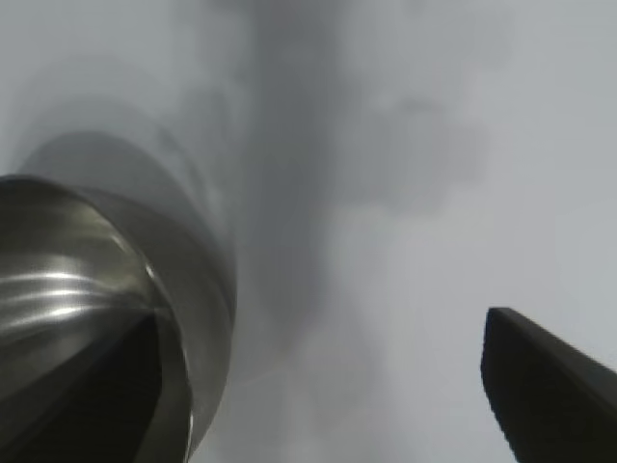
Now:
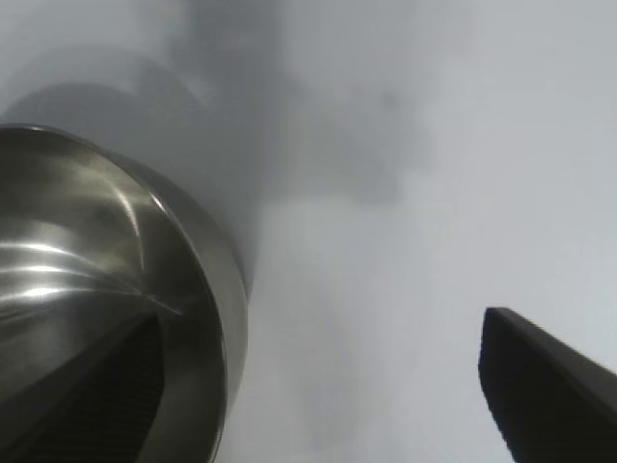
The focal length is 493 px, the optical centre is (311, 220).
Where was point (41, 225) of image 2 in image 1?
[59, 255]
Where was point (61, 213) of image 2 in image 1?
[74, 244]
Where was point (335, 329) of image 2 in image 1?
[311, 325]
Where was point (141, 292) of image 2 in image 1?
[147, 306]
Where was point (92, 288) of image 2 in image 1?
[107, 306]
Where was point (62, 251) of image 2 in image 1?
[80, 277]
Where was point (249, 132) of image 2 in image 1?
[221, 155]
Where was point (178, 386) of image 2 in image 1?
[181, 386]
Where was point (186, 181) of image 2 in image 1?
[175, 205]
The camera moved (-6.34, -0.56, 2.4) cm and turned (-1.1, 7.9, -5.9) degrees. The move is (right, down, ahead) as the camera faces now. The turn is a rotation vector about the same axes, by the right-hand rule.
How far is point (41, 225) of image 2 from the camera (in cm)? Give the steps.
Same point in image 1: (59, 255)
Lens distortion: small
Without the rotation = (59, 255) rotated by (1.1, -7.9, 5.9) degrees = (-36, 216)
Disparity in x = -36 - 41 = -77 px
Pixels from centre = -36 - 311 = -347 px
Depth = (focal length * move right - pixels from centre * move ahead) / disparity = (493 * (-6.34) - (-347) * 2.4) / (-77) = (-3125.62 - (-832.8)) / (-77) = -2292.82 / (-77) = 29.8 cm
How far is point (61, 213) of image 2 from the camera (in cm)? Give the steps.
Same point in image 1: (74, 244)
Lens distortion: small
Without the rotation = (74, 244) rotated by (1.1, -7.9, 5.9) degrees = (-17, 206)
Disparity in x = -17 - 61 = -78 px
Pixels from centre = -17 - 311 = -328 px
Depth = (focal length * move right - pixels from centre * move ahead) / disparity = (493 * (-6.34) - (-328) * 2.4) / (-78) = (-3125.62 - (-787.2)) / (-78) = -2338.42 / (-78) = 30.0 cm
